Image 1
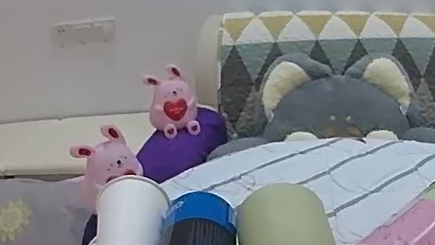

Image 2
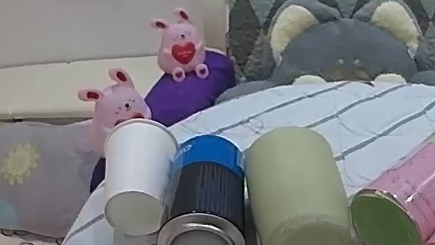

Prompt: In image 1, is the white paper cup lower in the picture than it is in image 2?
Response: Yes.

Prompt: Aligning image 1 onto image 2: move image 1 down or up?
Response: Up.

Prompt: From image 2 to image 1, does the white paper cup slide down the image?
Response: Yes.

